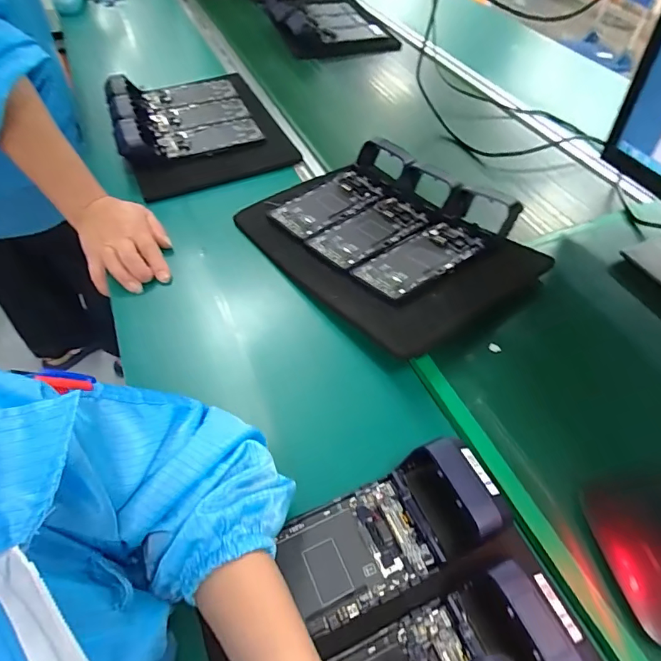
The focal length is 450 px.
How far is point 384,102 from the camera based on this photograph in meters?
1.105

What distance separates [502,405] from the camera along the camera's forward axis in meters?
0.443

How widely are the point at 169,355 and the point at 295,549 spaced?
34.6 cm

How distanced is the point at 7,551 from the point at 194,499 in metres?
0.139

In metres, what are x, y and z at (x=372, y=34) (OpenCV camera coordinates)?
(0.095, -0.666, 1.022)

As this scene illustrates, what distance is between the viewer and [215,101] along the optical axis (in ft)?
2.548

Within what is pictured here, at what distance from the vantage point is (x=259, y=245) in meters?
0.572

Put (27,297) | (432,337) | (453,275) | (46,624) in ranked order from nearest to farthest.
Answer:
(46,624)
(432,337)
(453,275)
(27,297)

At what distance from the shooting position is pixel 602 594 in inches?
13.66

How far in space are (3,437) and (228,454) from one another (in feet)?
0.505

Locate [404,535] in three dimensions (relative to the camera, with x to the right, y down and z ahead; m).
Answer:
(0.057, 0.159, 0.352)

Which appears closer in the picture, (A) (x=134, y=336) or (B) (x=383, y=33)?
(A) (x=134, y=336)

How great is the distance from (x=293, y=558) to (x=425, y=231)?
1.317ft

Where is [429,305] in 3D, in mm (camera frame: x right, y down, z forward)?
(104, -27, 480)

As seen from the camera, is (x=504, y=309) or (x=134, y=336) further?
(x=134, y=336)

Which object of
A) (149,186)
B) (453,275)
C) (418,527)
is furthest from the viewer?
(149,186)

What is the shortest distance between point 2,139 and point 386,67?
80.4 cm

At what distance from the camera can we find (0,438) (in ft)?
0.599

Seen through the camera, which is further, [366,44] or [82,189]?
[366,44]

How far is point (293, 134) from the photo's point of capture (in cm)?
74.5

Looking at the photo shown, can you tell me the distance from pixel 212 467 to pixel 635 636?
0.326 m

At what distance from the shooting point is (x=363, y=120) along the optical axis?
1.152 meters

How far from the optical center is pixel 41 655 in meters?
0.158
